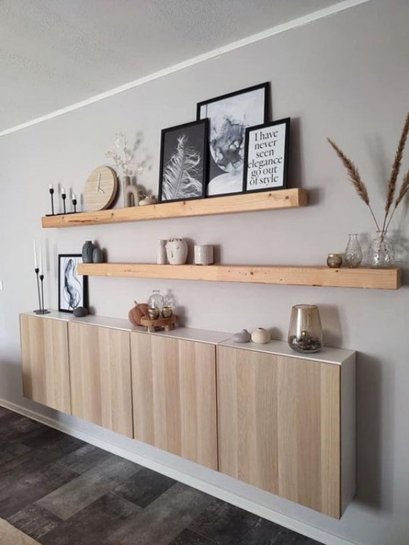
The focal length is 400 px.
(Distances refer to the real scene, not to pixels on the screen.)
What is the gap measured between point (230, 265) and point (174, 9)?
1.24m

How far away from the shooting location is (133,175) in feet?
8.69

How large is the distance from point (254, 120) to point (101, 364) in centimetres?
173

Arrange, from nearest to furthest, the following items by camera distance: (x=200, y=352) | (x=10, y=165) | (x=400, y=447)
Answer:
(x=400, y=447) < (x=200, y=352) < (x=10, y=165)

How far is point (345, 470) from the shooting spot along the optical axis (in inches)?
70.5

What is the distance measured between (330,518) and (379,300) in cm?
113

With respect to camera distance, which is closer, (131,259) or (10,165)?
(131,259)

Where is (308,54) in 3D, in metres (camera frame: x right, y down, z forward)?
(0.50, -1.04, 1.92)

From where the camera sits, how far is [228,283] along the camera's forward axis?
227cm

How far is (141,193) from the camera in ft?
8.41

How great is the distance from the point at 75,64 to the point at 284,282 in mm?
1731

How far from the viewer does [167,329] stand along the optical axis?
7.79ft

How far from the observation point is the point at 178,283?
2.49 meters

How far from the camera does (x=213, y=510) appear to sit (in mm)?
2285

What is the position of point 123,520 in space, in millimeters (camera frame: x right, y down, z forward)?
(-451, 1374, 2244)

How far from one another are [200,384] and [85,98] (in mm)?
2123

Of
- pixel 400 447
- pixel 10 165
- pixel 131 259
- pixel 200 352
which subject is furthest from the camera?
pixel 10 165

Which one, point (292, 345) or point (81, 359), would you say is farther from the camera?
point (81, 359)

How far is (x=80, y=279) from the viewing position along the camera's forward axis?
3.02 metres

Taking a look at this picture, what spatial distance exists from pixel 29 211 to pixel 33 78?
1201 millimetres

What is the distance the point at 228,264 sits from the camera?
224 centimetres

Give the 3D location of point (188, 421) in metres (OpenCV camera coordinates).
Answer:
(-0.09, 0.81, 2.19)

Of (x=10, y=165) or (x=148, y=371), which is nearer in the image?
(x=148, y=371)
